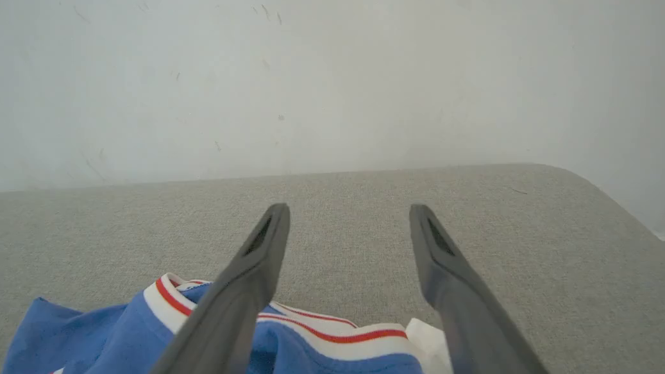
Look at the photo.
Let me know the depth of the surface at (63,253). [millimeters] Around 339 mm
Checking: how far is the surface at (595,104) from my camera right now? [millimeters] Around 496 mm
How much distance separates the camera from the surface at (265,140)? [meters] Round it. Around 0.57 m
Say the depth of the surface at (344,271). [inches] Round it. Around 11 in
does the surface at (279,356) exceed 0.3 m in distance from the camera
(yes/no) No
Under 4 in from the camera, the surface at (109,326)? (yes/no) No
